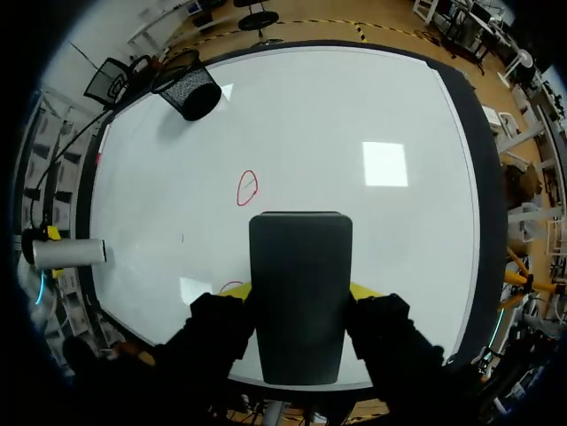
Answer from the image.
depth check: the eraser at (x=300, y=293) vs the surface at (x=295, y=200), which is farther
the surface at (x=295, y=200)
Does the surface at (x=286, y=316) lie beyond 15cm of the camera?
no
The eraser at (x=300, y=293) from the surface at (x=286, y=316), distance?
~1.5cm
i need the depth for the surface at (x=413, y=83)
~21.9cm
